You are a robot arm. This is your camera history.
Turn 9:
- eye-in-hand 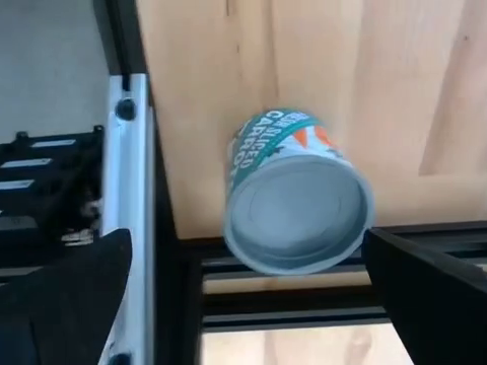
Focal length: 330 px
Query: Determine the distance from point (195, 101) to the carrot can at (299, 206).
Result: Approximately 7.6 cm.
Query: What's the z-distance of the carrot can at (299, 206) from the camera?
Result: Approximately 14.6 cm.
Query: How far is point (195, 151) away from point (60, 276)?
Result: Approximately 12.4 cm.
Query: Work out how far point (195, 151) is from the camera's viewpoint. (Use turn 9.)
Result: Approximately 18.6 cm.
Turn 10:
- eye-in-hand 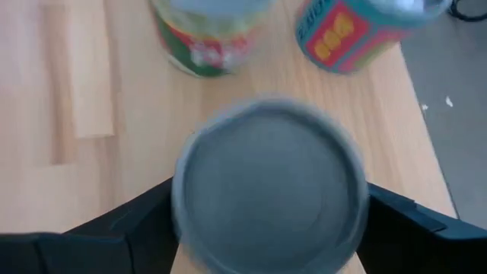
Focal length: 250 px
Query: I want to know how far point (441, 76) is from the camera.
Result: Approximately 145.5 cm.
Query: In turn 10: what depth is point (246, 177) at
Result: Approximately 8.6 cm.
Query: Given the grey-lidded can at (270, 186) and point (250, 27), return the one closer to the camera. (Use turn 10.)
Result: The grey-lidded can at (270, 186).
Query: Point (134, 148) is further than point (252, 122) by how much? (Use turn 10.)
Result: Approximately 19.2 cm.
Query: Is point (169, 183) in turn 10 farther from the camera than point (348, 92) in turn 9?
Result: No.
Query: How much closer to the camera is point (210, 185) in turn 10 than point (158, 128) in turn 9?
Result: 9.2 cm.
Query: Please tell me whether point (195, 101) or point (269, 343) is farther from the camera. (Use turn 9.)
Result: Point (269, 343).
